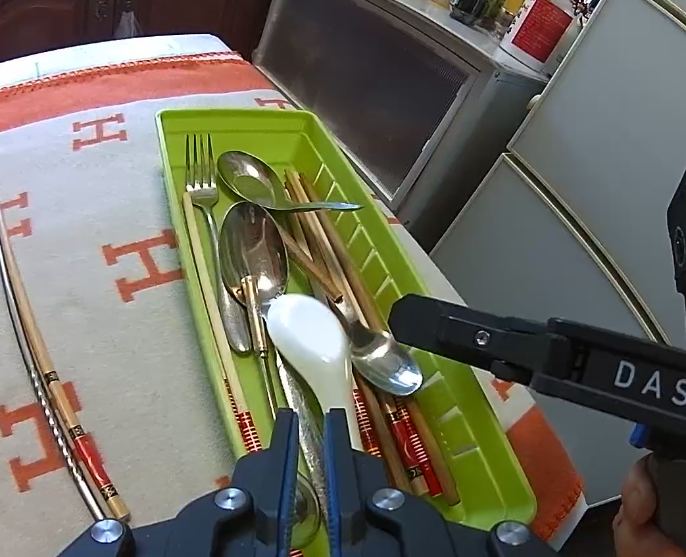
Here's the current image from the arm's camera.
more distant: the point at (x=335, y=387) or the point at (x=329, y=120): The point at (x=329, y=120)
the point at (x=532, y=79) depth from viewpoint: 20.7 in
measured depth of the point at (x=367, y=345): 8.2 in
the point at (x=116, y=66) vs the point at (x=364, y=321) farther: The point at (x=116, y=66)
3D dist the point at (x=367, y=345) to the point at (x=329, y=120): 27.1 in
